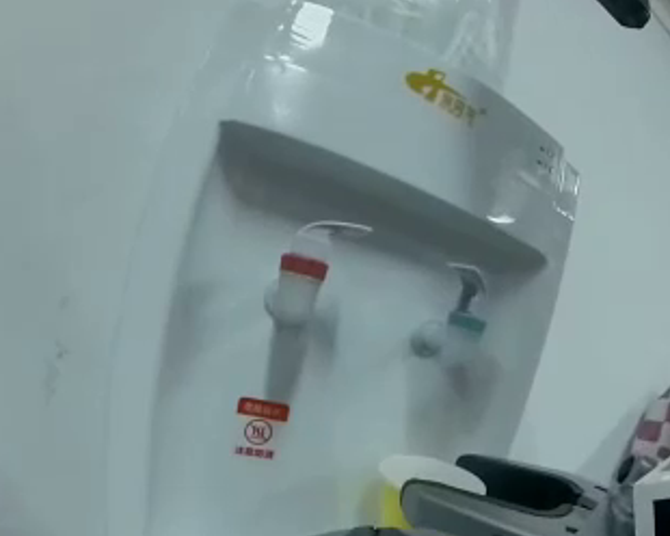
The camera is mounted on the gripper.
Q1. Tell me the distance from the viewpoint to the spot at (72, 284). Answer in a sentence.
A1. The camera sees the spot at (72, 284) at a depth of 0.323 metres.

Q2. Depth estimate for the spot at (474, 411), please. Answer in a sentence.
A2. The distance between the lens and the spot at (474, 411) is 0.225 metres.

Q3. Say how far the spot at (444, 515) is from the dispenser at (387, 230). Answer in a sentence.
A3. A string stretched from the spot at (444, 515) to the dispenser at (387, 230) would measure 0.174 metres.

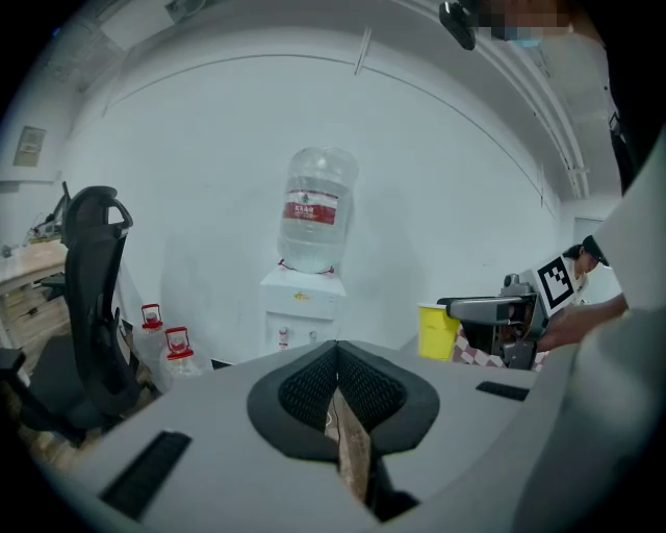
Q4. Tell me the distance from the viewpoint to the dispenser at (305, 311). Answer in a sentence.
A4. The camera sees the dispenser at (305, 311) at a depth of 0.505 metres.

Q5. Depth estimate for the spot at (380, 222), please. Answer in a sentence.
A5. The distance between the lens and the spot at (380, 222) is 0.758 metres.

Q6. Say how far the dispenser at (305, 311) is from the cup at (438, 331). Answer in a sentence.
A6. A string stretched from the dispenser at (305, 311) to the cup at (438, 331) would measure 0.407 metres.

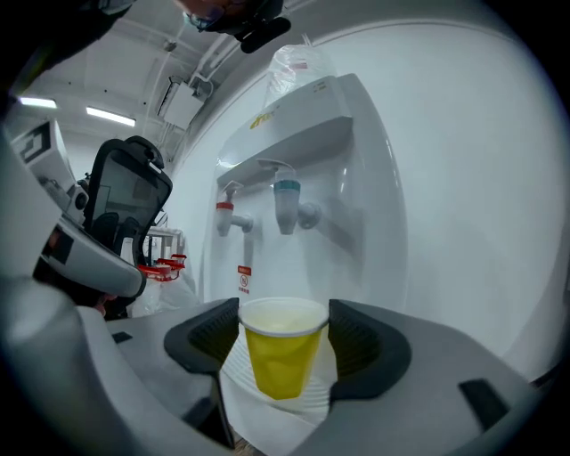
Q7. Tell me the distance from the viewpoint to the red-capped tap at (224, 216). Answer in a sentence.
A7. The camera sees the red-capped tap at (224, 216) at a depth of 0.167 metres.

Q8. Depth estimate for the blue-capped tap at (286, 202), please. Answer in a sentence.
A8. The distance between the lens and the blue-capped tap at (286, 202) is 0.104 metres.

Q9. Say how far the yellow paper cup at (280, 346) is from the red-capped tap at (224, 216). Answer in a sentence.
A9. A string stretched from the yellow paper cup at (280, 346) to the red-capped tap at (224, 216) would measure 0.154 metres.

